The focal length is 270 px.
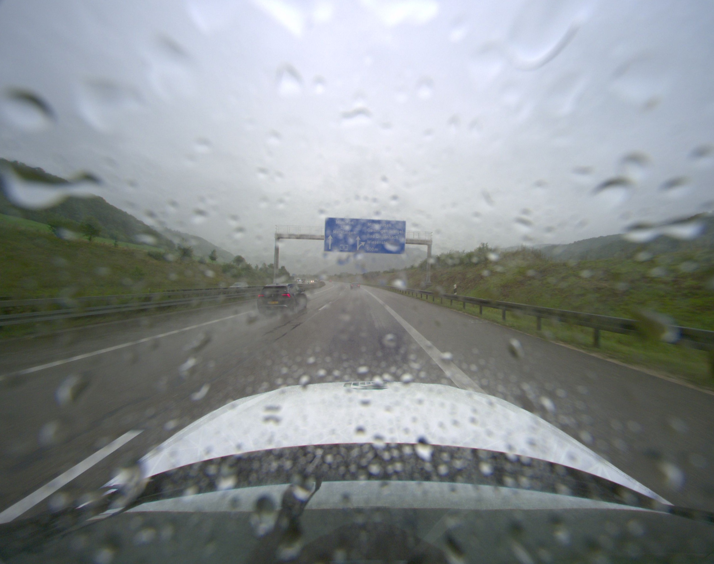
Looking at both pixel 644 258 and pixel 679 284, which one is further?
pixel 644 258

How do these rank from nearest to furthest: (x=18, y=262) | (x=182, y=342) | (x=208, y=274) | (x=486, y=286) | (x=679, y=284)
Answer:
(x=182, y=342) < (x=679, y=284) < (x=486, y=286) < (x=18, y=262) < (x=208, y=274)

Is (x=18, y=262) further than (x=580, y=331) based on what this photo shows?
Yes

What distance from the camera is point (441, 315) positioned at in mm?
11454

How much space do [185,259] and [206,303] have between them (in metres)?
60.6

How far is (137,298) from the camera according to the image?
1268 centimetres

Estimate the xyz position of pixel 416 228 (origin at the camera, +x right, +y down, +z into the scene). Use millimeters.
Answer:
(7334, -6820, 35756)

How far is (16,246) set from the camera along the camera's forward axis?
32.2 metres

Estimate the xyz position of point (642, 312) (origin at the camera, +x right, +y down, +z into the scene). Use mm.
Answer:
(8953, 1002, 8528)

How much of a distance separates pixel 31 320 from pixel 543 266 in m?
24.7

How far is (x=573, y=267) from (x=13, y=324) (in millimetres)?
23641

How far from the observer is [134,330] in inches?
497

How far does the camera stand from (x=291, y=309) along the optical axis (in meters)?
12.2

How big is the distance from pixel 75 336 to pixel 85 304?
5.31ft

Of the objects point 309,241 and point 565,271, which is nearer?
point 565,271

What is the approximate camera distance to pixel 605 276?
472 inches

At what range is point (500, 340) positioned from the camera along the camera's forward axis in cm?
661

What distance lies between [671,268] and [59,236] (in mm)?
66837

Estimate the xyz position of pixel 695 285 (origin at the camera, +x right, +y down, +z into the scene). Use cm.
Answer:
(1007, 16, 807)

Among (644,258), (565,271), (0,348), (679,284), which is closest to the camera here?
(0,348)

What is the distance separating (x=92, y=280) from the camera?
114 ft

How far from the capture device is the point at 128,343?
7178mm

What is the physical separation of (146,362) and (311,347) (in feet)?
10.5
